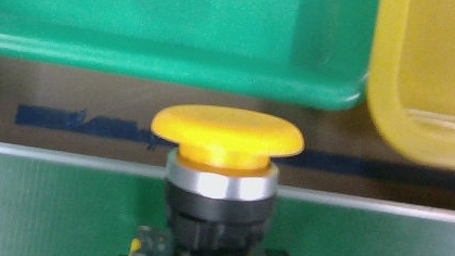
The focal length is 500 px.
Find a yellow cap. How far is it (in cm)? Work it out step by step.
Pixel: (219, 139)
Opposite edges: (154, 132), (302, 146)
Apparent span = sqrt((302 - 154)^2 + (146 - 132)^2) = 149 px
Actual span: about 4.1 cm
Depth = focal length * actual span / apparent span = 500 * 4.1 / 149 = 13.8 cm
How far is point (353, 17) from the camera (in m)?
0.248
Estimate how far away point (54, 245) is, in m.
0.180
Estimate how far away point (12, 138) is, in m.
0.247
